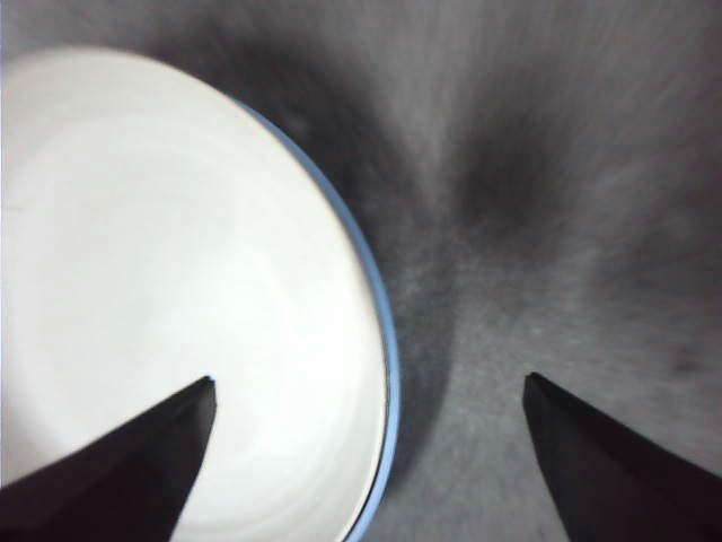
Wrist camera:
Question: Given 380 millimetres, is pixel (212, 344) nearer the camera than that? Answer yes or no.
Answer: Yes

Question: Depth reading at pixel (77, 204)? No need to be exact.
Answer: 205 millimetres

Question: Does pixel (209, 18) lie beyond 100 millimetres of the camera? Answer yes or no.
Answer: Yes

Question: Checking: how far is pixel (425, 186) from pixel (212, 344)? No need to be exact.
Answer: 99 millimetres

Question: Does pixel (129, 18) lie beyond 90 millimetres of the camera? Answer yes or no.
Answer: Yes

Question: Find the distance between pixel (663, 501) and pixel (18, 416). No need to be exact.
Answer: 250 millimetres

Question: How far is pixel (18, 416) from me, looking through this camera? No need to be exact.
Answer: 224 millimetres

Question: Tell me the distance from the camera to pixel (425, 186). No need to be exact.
Answer: 166 millimetres

